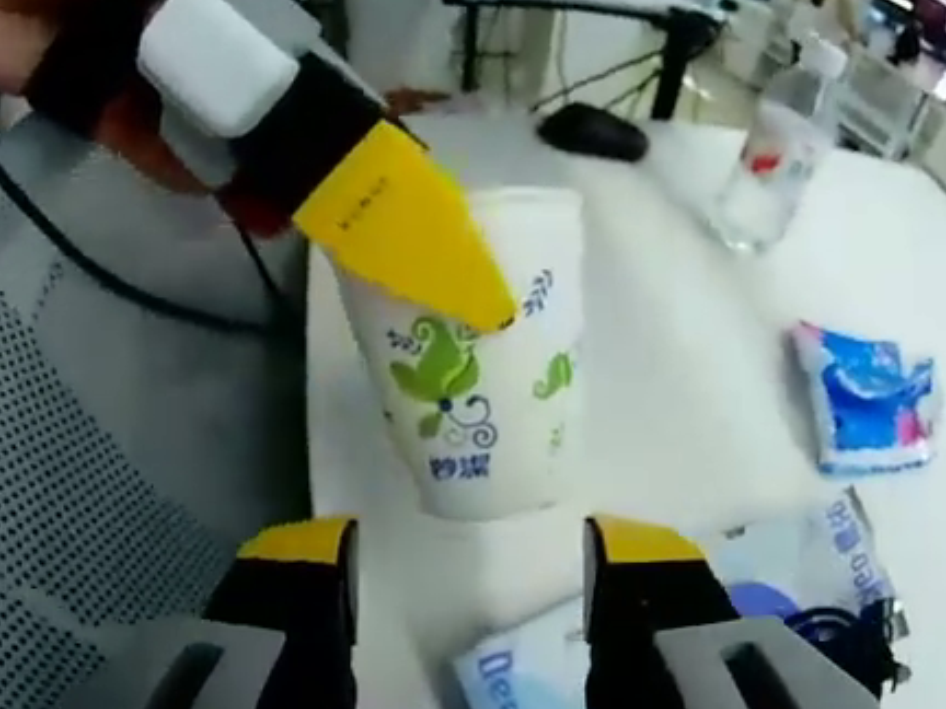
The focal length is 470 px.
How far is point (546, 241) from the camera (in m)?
0.105
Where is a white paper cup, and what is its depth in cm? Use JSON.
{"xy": [485, 414], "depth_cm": 10.7}
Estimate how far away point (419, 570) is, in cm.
16.2
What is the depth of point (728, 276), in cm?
28.5
